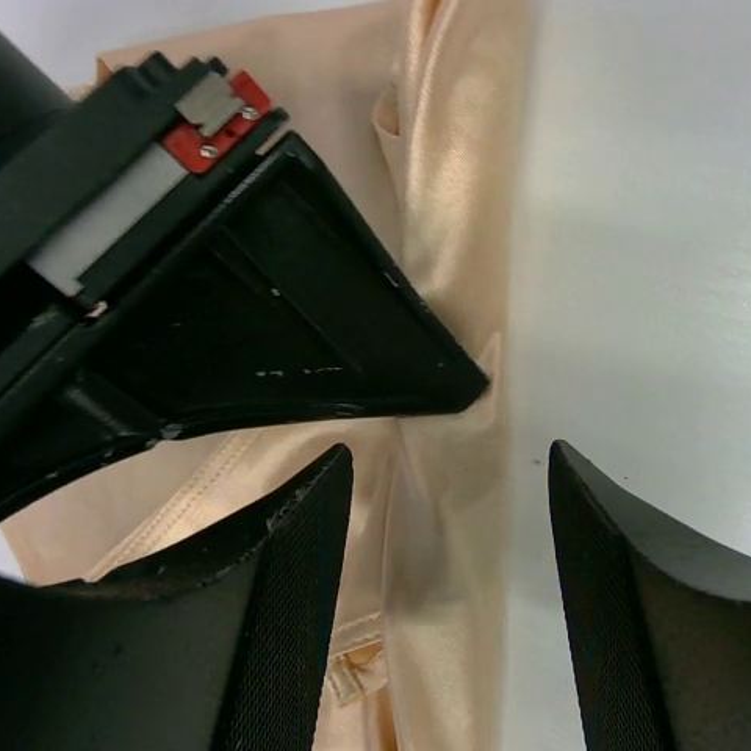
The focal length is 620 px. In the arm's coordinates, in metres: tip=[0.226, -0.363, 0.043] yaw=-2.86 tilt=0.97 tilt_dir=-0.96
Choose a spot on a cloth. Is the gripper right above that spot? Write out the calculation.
Cloth: at (431, 69)
Where the gripper would land: (494, 443)
Offset right in the image ≈ -0.007 m
Offset up in the image ≈ 0.100 m
Image right, in the arm's axes = (cos(yaw), sin(yaw)) = (cos(-2.86), sin(-2.86)) = (-0.961, -0.278)
Image up, in the arm's axes = (-sin(yaw), cos(yaw)) = (0.278, -0.961)
Move = offset right × image right + offset up × image up = -0.007 × (-0.961, -0.278) + 0.100 × (0.278, -0.961) = (0.035, -0.094) m
New position = tip + move = (0.226, -0.363) + (0.035, -0.094) = (0.261, -0.457) m
Distance to move = √(0.035² + (-0.094)²) = 0.100 m
Lined up (within 0.02 m)? 0.100 ≥ 0.02, so no
